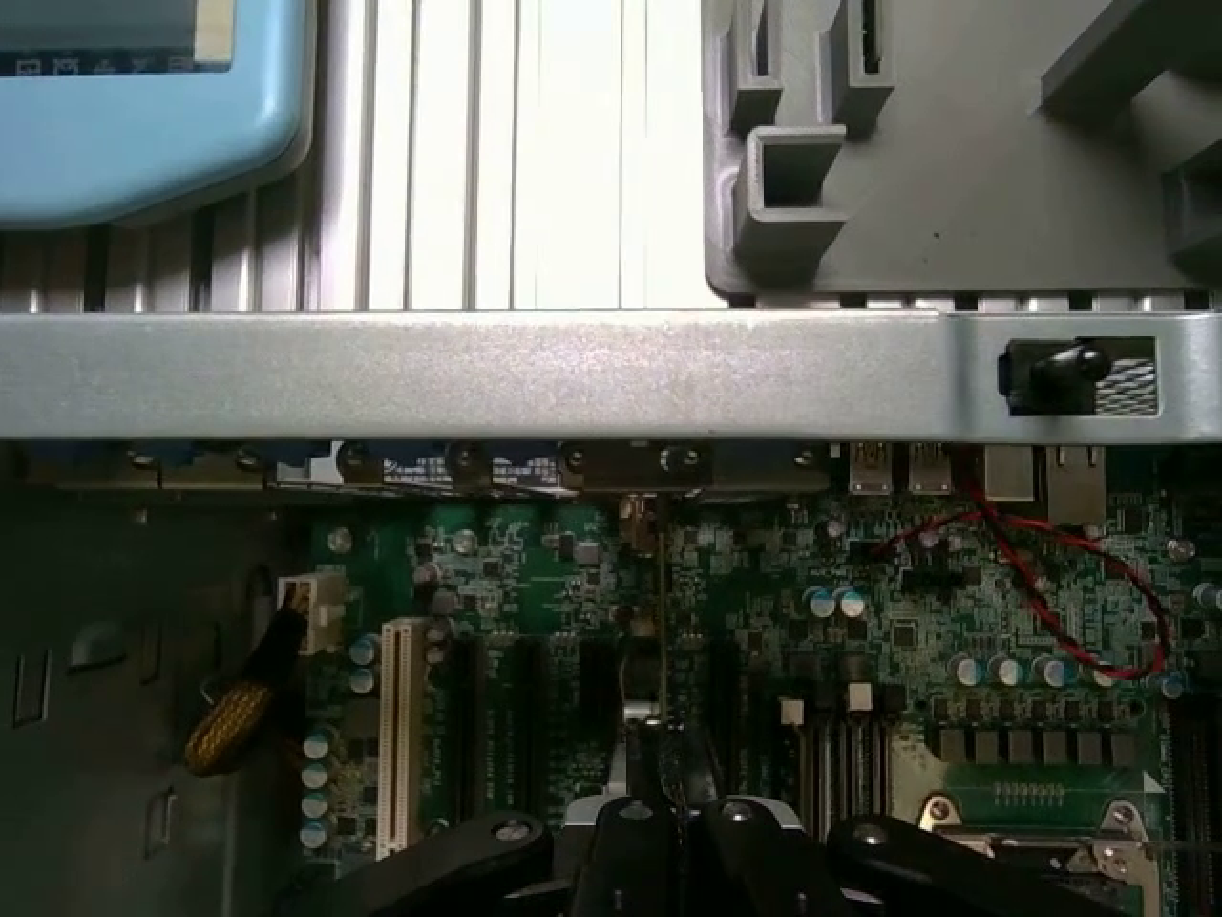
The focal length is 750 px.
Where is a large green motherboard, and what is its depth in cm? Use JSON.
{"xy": [854, 677], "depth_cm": 22.9}
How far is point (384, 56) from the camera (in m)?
0.274
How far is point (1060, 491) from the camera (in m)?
0.211
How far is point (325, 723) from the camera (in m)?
0.242
